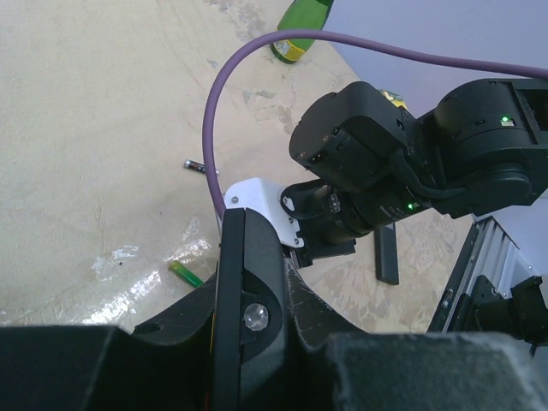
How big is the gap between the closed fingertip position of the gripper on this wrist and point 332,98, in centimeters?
13.2

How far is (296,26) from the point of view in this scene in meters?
0.555

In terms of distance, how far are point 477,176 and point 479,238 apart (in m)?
0.591

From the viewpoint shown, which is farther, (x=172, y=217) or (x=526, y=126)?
(x=172, y=217)

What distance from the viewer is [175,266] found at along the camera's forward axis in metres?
0.339

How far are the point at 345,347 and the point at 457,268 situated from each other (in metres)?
0.666

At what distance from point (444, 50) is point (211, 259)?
60.5cm

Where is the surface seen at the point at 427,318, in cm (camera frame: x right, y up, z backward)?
(22.8, -17.0, -50.9)

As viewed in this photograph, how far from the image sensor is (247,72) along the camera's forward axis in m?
0.544

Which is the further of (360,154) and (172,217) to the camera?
(172,217)

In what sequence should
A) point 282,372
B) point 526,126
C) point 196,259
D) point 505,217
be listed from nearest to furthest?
point 282,372, point 526,126, point 196,259, point 505,217

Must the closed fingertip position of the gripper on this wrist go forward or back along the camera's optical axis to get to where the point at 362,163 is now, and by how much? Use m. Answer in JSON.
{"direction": "forward", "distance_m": 0.080}

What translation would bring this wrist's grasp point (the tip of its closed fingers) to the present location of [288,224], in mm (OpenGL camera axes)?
(17, 10, -150)

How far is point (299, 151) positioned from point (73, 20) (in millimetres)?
380

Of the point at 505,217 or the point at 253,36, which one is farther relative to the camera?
the point at 505,217

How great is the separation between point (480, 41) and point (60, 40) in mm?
672

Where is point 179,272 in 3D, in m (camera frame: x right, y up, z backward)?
(-0.102, -0.066, -0.340)

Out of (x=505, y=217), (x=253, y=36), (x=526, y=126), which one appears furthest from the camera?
(x=505, y=217)

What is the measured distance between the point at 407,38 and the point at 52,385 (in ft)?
2.598

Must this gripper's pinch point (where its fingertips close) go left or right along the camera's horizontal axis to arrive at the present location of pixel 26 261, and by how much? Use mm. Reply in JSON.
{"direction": "left", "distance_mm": 209}

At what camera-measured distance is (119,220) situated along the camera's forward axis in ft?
1.110

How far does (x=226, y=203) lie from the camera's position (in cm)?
26.9

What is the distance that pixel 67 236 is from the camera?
30.8cm

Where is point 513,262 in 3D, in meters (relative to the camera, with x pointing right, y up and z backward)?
(0.505, -0.117, -0.712)

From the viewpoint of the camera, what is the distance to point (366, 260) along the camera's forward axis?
495mm

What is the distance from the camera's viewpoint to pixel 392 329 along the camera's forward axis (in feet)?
1.523

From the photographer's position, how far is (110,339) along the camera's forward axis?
0.121 feet
